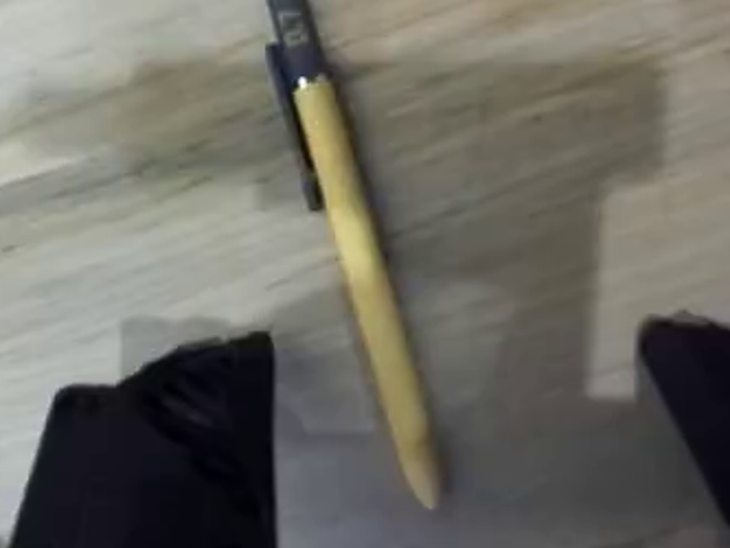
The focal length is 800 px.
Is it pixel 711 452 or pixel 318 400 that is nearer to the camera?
pixel 711 452

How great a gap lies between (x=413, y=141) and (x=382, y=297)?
0.136 ft

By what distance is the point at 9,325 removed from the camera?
208mm

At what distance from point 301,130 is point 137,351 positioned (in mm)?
73

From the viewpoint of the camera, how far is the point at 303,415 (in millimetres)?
213

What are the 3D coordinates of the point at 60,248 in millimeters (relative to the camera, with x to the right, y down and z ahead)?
(-82, -7, 207)

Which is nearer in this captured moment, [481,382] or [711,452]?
[711,452]

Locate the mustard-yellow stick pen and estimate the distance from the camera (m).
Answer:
[354, 253], 0.202 m

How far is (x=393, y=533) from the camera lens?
0.217m

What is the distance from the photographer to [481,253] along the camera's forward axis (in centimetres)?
21.3

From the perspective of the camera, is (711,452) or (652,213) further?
(652,213)

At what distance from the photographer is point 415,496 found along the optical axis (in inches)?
8.50

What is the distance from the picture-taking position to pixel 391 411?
207mm

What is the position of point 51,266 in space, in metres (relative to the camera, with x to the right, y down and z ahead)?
(-0.084, -0.002, 0.207)

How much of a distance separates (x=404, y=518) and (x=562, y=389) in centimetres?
5.4

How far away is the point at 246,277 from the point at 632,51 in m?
0.113

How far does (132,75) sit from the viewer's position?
205 mm

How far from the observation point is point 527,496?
8.59 inches
